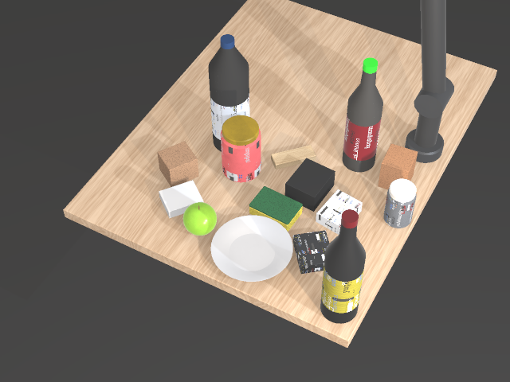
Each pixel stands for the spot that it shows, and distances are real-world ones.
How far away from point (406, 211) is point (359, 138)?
195mm

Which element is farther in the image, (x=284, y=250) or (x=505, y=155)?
(x=505, y=155)

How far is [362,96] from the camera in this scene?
1856 mm

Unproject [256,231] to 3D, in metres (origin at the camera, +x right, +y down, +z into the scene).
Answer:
(0.004, 0.087, 1.901)

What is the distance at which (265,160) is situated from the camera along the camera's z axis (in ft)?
6.697

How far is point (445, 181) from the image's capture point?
317.0 cm

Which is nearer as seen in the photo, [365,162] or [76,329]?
[365,162]

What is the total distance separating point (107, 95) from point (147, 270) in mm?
867

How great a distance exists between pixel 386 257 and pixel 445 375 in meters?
0.965

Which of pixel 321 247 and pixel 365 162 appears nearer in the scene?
pixel 321 247

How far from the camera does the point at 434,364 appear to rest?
2701mm

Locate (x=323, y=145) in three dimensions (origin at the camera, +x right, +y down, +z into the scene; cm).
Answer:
(16.2, -10.8, 207.0)

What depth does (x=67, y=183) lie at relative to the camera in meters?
3.180

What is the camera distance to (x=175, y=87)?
2199mm

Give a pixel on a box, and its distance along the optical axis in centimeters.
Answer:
(311, 251), 184.0 centimeters

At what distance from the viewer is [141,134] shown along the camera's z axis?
6.885 ft

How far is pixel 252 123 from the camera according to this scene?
1926 mm

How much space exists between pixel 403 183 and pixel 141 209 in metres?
0.576
